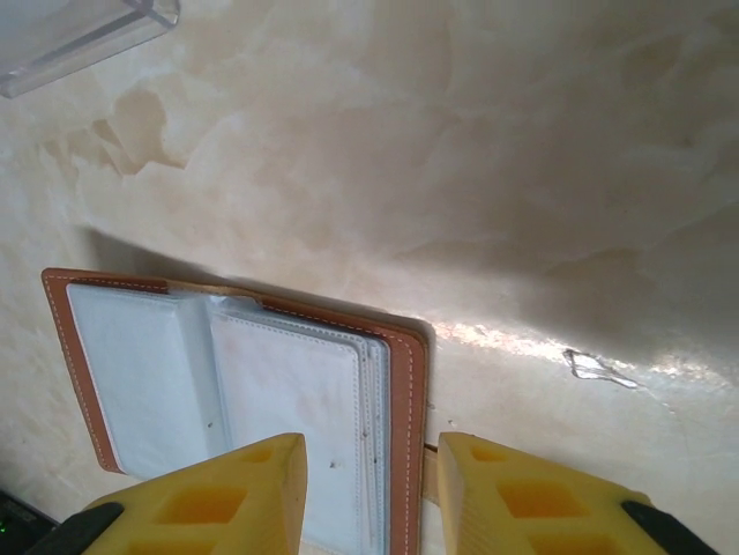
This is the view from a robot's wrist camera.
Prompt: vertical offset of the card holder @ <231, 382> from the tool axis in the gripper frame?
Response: down 0.029 metres

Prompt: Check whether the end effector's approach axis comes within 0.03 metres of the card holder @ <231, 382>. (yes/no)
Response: no

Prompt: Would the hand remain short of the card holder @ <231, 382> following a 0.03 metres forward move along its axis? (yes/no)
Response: yes

